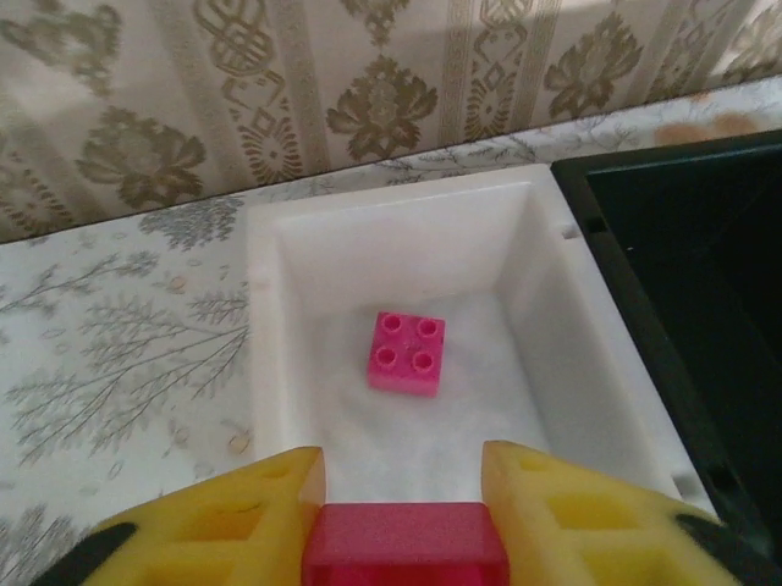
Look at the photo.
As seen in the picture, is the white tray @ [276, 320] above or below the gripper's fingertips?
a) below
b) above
b) above
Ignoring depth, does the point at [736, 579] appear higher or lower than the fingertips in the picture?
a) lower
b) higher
a) lower
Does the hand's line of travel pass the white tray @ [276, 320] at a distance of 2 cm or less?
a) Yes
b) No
b) No
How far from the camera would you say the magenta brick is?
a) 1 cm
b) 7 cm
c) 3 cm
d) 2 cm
b) 7 cm
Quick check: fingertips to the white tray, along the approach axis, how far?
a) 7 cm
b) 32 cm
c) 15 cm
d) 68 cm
a) 7 cm
